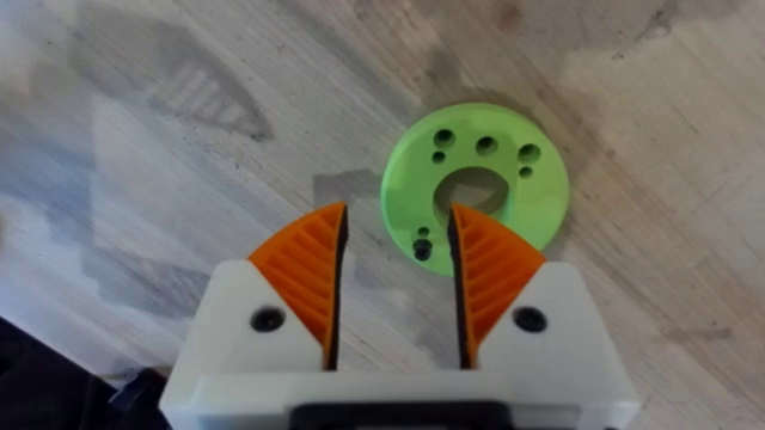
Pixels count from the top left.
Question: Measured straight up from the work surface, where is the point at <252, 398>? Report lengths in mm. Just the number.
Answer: 157

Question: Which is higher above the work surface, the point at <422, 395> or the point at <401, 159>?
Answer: point at <422, 395>

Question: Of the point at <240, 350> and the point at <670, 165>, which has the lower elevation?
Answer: point at <670, 165>

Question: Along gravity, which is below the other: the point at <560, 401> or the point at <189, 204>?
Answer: point at <189, 204>

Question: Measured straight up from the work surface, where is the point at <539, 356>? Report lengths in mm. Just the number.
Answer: 139

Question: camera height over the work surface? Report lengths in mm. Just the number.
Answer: 219

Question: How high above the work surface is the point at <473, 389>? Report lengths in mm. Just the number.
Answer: 153

